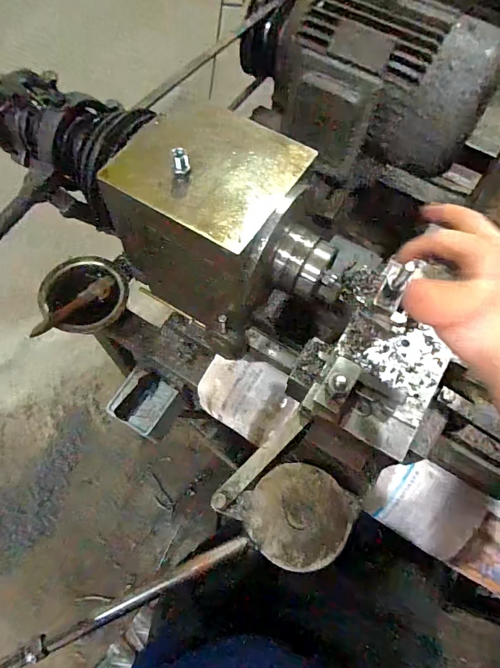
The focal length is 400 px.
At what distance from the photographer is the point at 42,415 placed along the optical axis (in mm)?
1305

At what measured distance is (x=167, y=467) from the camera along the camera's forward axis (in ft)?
4.13

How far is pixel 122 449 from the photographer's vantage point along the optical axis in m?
1.34

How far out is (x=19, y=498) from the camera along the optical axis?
3.937 ft

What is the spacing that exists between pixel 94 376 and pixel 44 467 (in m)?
0.33

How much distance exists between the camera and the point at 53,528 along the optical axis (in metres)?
1.20

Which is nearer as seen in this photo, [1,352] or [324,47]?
[324,47]

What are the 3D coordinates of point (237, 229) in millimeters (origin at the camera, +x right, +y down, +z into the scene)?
(-12, -99, 392)

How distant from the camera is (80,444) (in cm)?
128.6

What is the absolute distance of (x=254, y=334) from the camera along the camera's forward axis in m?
0.53

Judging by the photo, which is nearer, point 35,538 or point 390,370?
point 390,370

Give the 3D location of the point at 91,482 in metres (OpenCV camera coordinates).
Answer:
(-0.515, 0.483, 1.276)

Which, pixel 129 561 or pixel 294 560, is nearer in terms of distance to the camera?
pixel 294 560

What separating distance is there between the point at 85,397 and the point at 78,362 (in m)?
0.13

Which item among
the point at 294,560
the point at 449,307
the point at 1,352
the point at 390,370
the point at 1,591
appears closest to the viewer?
the point at 449,307

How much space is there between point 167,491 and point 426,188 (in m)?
1.07

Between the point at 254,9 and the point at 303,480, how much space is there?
0.68 m

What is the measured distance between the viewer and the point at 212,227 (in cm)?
39.2

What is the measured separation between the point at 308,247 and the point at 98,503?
46.70 inches

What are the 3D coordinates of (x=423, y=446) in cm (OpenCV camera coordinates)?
(19.9, 12.9, 46.1)

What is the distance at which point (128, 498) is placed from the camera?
1.23 meters

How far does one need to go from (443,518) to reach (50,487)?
1152 mm

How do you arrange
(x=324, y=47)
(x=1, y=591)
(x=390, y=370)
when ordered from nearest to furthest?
1. (x=390, y=370)
2. (x=324, y=47)
3. (x=1, y=591)
